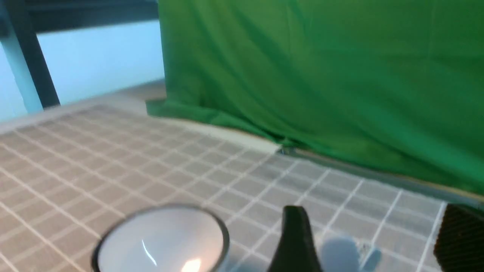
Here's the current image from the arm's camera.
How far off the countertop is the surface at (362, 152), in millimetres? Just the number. 21
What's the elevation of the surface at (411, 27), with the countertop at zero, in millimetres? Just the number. 197
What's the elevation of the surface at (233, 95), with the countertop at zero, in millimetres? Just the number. 65
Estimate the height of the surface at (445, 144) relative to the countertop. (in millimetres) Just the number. 58
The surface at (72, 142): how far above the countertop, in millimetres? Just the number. 0
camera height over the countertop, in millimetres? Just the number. 254
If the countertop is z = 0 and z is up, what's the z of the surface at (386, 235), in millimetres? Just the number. 0
